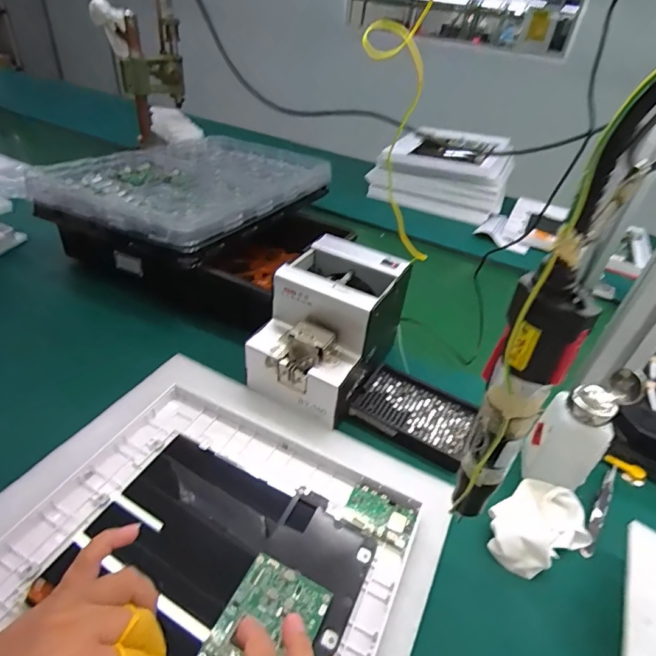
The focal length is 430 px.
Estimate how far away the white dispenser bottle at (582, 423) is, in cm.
42.2
